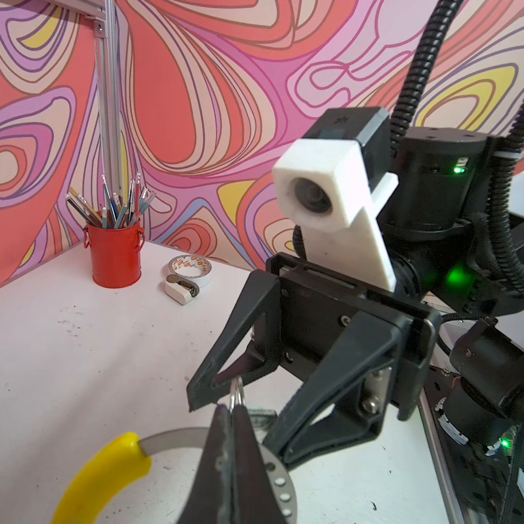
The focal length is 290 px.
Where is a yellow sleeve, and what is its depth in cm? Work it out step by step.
Location: (120, 464)
Opposite edges: (83, 467), (111, 498)
Span in pixels = √((111 - 83)² + (498 - 467)²) = 42 px
Physical span ≈ 1.5 cm
Depth = focal length × physical span / span in pixels = 290 × 1.5 / 42 = 10.4 cm
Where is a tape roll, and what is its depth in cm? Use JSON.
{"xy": [190, 266], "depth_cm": 64.0}
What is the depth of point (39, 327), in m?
0.458
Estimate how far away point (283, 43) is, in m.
0.549
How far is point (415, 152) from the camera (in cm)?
16.9
